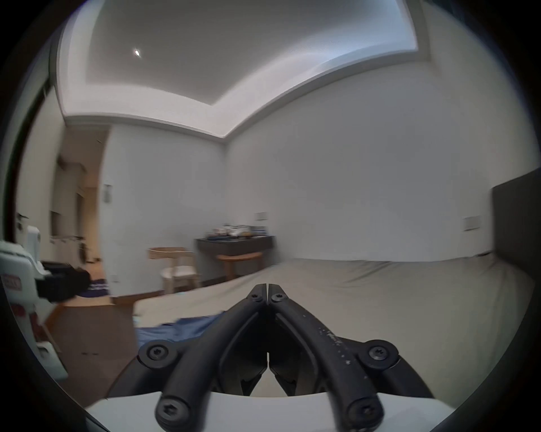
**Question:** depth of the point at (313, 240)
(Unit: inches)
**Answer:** 59.9 in.

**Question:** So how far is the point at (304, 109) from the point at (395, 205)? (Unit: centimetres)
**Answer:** Close to 137.8 cm.

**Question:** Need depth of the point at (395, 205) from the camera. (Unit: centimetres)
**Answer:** Around 100.5 cm.

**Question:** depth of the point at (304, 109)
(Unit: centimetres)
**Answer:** Depth: 153.0 cm.

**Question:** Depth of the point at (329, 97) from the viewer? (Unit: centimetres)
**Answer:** Somewhere near 130.8 cm.

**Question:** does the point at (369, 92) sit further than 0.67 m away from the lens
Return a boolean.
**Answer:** true

